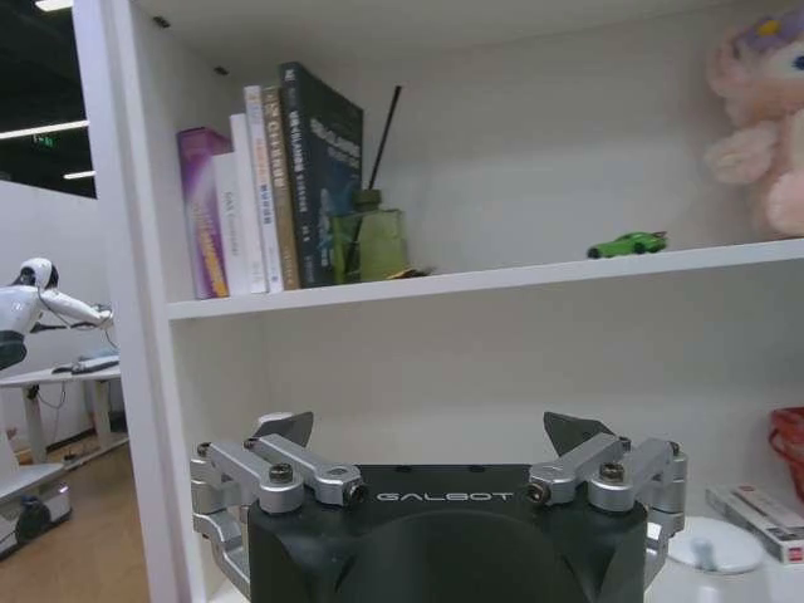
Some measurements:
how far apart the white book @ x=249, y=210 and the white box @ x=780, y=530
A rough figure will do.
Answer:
Somewhere around 70cm.
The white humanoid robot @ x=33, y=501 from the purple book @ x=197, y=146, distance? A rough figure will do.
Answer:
roughly 263cm
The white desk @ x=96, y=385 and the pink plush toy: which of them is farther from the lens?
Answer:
The white desk is deeper.
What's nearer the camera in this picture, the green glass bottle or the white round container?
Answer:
That's the white round container.
